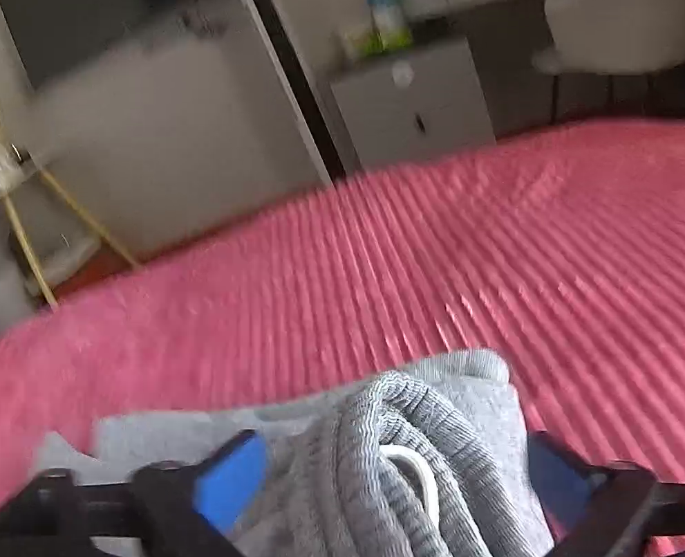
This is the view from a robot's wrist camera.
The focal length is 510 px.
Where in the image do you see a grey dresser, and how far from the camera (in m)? x=421, y=104, 1.38m
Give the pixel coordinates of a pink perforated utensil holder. Not visible
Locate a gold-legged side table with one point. x=6, y=189
